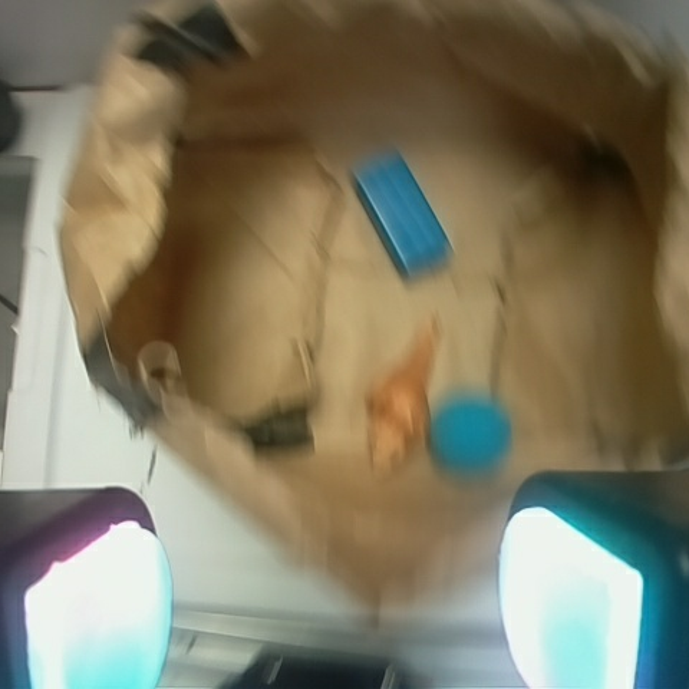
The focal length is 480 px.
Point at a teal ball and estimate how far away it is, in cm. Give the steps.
Position in the image: (471, 434)
Edges: (431, 433), (510, 433)
Size in pixels = 510 - 431 = 79 px
Real size: about 3.7 cm
Distance = focal length * real size / size in pixels = 480 * 3.7 / 79 = 22.5 cm
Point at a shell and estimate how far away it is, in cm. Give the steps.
Position in the image: (398, 405)
Edges: (370, 393), (427, 398)
Size in pixels = sqrt((427 - 370)^2 + (398 - 393)^2) = 57 px
Real size: about 2.9 cm
Distance = focal length * real size / size in pixels = 480 * 2.9 / 57 = 24.4 cm
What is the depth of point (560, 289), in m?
0.26
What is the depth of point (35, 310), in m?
0.27
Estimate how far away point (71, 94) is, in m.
0.29
